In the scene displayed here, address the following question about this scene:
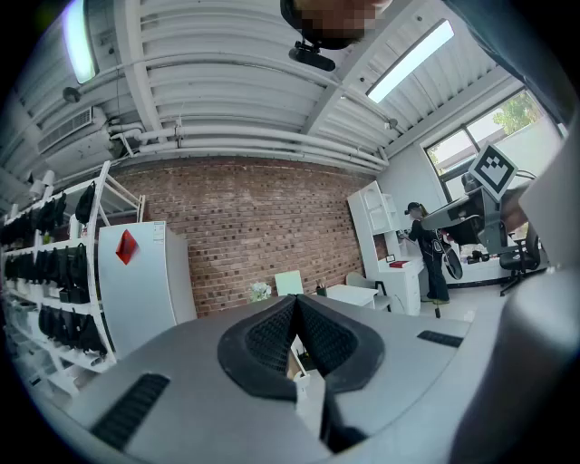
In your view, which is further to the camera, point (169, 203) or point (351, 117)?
point (351, 117)

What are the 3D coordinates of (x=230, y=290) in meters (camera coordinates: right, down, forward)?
(-0.595, 0.597, 1.205)

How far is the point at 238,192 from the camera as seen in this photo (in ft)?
4.754

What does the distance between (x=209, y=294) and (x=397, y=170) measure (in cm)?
357.4

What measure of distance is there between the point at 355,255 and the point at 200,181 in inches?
86.52

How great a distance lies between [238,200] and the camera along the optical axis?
143.1 centimetres

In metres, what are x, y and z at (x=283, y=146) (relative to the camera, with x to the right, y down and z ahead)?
(-0.101, -0.997, 1.486)

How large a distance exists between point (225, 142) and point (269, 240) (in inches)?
46.70

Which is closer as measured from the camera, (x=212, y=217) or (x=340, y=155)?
(x=212, y=217)

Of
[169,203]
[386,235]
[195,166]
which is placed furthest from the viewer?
[386,235]

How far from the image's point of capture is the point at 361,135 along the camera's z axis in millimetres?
1870

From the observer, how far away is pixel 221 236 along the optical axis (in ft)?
4.230

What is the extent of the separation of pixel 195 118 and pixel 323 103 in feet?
4.973

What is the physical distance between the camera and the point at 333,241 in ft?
5.750

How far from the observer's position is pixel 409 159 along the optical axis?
1966 mm

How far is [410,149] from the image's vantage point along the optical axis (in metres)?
1.917

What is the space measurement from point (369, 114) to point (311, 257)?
2232 mm

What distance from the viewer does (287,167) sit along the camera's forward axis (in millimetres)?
1761

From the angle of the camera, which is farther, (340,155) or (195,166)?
(340,155)

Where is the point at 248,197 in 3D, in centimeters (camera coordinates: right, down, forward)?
(-48.4, -36.6, 148.1)

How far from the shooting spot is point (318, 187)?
6.123ft

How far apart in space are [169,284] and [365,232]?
2173mm

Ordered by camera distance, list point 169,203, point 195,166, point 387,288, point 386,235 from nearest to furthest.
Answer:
1. point 169,203
2. point 195,166
3. point 387,288
4. point 386,235
